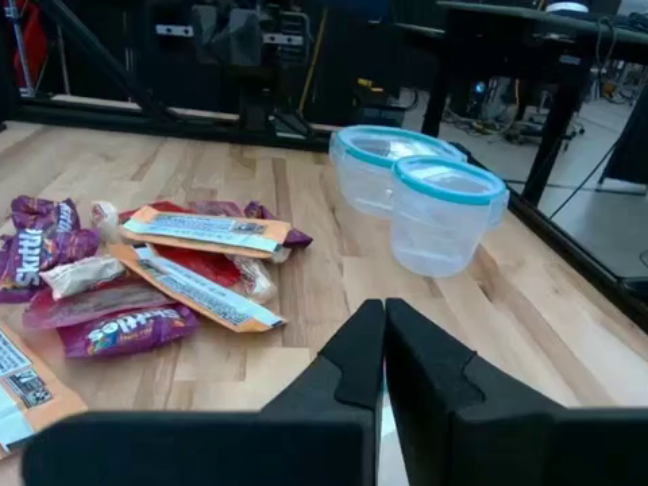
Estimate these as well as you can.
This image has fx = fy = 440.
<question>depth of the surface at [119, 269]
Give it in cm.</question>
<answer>approx. 34.9cm</answer>
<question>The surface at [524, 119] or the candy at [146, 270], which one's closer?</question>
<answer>the candy at [146, 270]</answer>
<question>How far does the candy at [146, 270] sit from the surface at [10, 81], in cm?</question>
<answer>approx. 49.0cm</answer>
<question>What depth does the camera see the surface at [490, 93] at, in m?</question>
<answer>approx. 3.752m</answer>
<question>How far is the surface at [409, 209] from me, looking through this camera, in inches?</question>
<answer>approx. 15.7in</answer>
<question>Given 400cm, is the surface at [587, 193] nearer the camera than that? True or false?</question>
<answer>true</answer>
